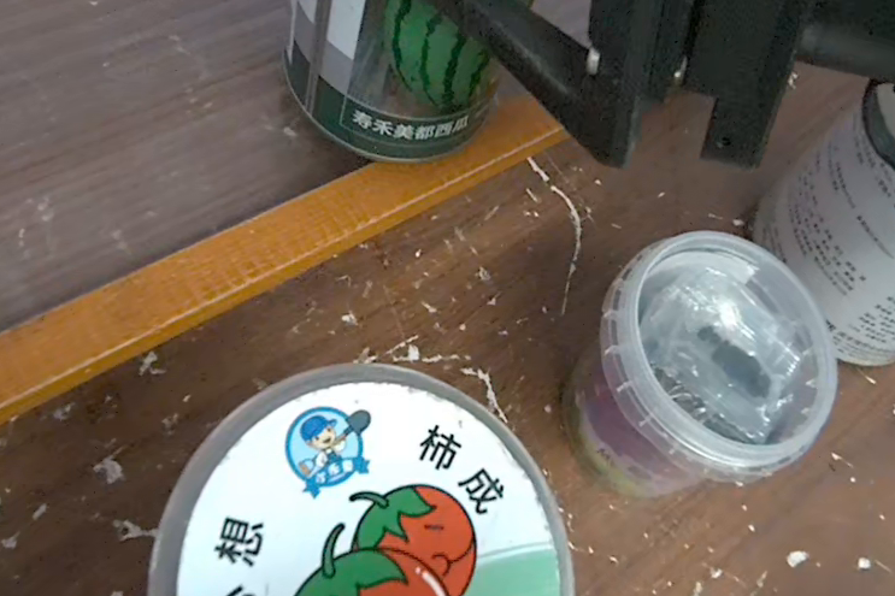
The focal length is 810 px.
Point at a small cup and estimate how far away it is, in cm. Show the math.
Pixel: (702, 387)
Edge pixels: (680, 237), (713, 480)
Size in the image = √((713 − 680)² + (480 − 237)²) = 245 px
Actual size ≈ 6.7 cm
Depth = focal length × actual size / size in the image = 810 × 6.7 / 245 = 22.2 cm
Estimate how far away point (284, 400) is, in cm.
16.6
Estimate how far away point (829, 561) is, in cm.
28.4
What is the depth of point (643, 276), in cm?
23.0
